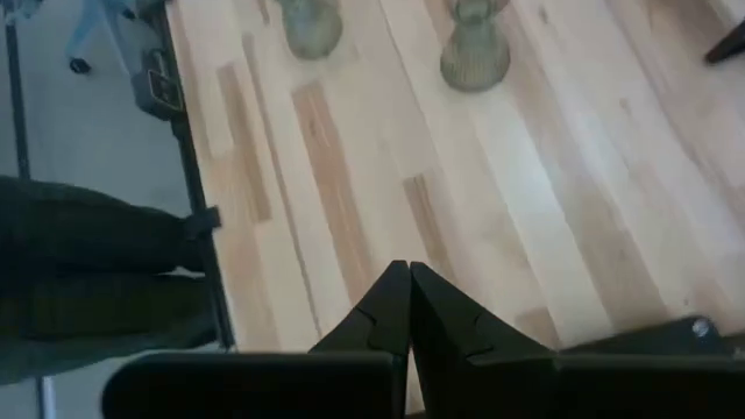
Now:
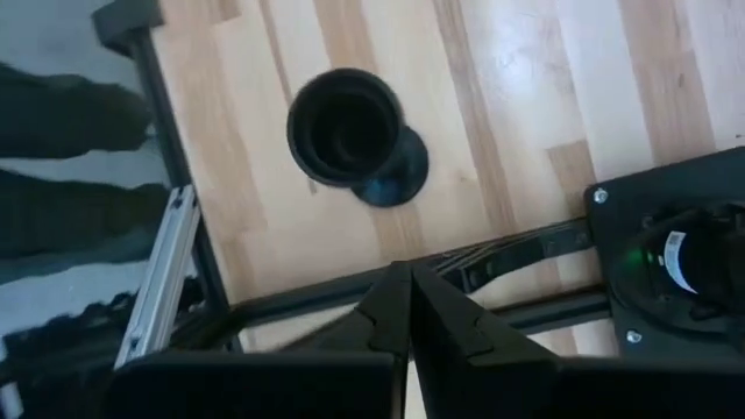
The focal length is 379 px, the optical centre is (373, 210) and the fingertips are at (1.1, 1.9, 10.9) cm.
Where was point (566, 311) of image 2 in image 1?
out of view
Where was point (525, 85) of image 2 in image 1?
[489, 265]
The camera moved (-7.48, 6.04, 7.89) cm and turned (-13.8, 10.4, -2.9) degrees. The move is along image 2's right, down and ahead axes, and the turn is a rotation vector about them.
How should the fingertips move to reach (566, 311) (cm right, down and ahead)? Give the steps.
Match in image 1: out of view, so can't triangulate
Depth by eye ≈ 28.1 cm
Right of the camera ≈ 14.5 cm
Down from the camera ≈ 7.6 cm
Offset = (right, down, depth) - fingertips = (14.5, 7.6, 28.1) - (1.1, 1.9, 10.9) = (13.4, 5.7, 17.2) cm
If I closed now, would that point be between the fingertips? no
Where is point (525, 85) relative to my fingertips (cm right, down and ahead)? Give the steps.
Match in image 1: (489, 265)
Lens distortion: small
Corrected for the turn = (489, 265) rotated by (13.8, -10.4, 2.9) degrees = (416, 177)
Disparity in x = 416 - 525 = -109 px
Pixels from centre = 416 - 373 = 43 px
Depth = (focal length · move right - pixels from centre · move ahead) / disparity = (379 · (-7.48) - 43 · 7.89) / (-109) = (-2834.92 - 339.27) / (-109) = -3174.19 / (-109) = 29.1 cm
Right of the camera ≈ 11.8 cm
Down from the camera ≈ -9.7 cm
Offset = (right, down, depth) - fingertips = (11.8, -9.7, 29.1) - (1.1, 1.9, 10.9) = (10.7, -11.6, 18.2) cm
If I closed now, would that point be between the fingertips? no
